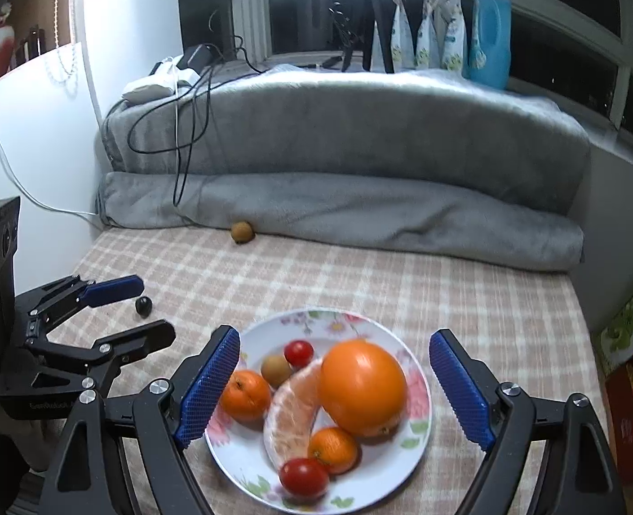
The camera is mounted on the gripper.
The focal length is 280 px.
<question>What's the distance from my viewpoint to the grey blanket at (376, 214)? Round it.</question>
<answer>34 centimetres.</answer>
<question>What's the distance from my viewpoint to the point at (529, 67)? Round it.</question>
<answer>62 centimetres.</answer>
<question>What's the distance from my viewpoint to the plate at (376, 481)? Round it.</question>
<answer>14 centimetres.</answer>
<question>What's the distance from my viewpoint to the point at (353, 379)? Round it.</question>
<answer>17 centimetres.</answer>
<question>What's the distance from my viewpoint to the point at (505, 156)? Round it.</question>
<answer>27 centimetres.</answer>
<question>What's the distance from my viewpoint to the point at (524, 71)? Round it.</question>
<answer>64 centimetres.</answer>
